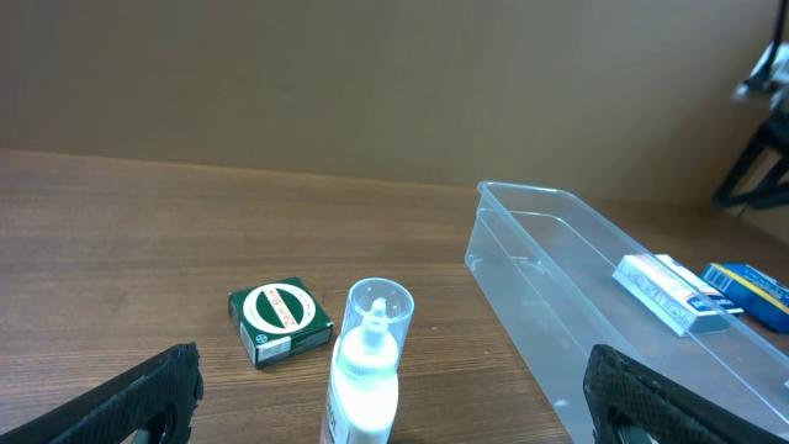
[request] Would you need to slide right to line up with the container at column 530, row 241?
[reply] yes
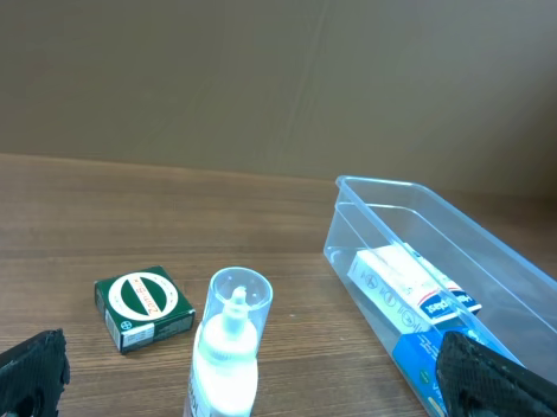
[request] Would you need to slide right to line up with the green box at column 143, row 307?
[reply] no
